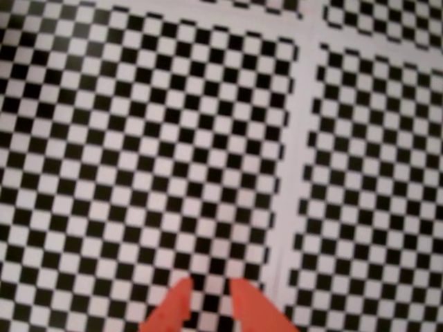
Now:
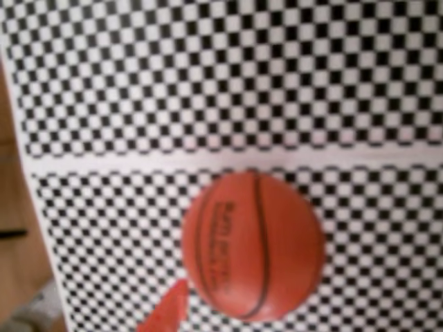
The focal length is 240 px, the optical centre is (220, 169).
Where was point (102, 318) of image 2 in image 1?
out of view
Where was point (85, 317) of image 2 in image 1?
out of view
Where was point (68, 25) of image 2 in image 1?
out of view
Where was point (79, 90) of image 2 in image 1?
out of view
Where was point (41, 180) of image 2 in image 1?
out of view
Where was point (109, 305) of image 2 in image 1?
out of view
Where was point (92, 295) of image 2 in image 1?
out of view
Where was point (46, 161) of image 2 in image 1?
out of view
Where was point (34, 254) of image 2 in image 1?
out of view
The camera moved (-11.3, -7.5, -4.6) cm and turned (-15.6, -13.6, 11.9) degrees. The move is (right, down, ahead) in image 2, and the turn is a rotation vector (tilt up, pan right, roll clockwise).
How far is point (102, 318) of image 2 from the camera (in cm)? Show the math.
In image 1: out of view, so can't triangulate
Depth ≈ 16.6 cm
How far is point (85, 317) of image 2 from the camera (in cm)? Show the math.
In image 1: out of view, so can't triangulate
Depth ≈ 16.8 cm
